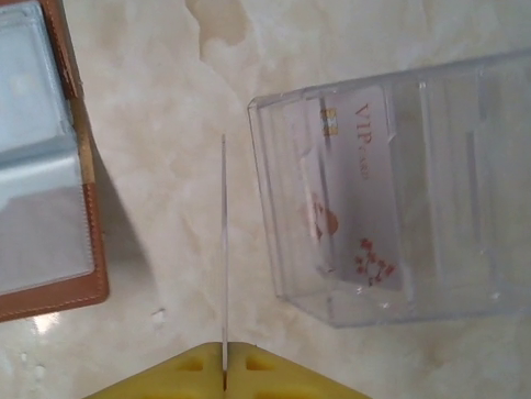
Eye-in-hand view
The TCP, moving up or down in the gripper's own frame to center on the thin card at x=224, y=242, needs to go 45 mm down.
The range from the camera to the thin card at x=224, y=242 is 226 mm.
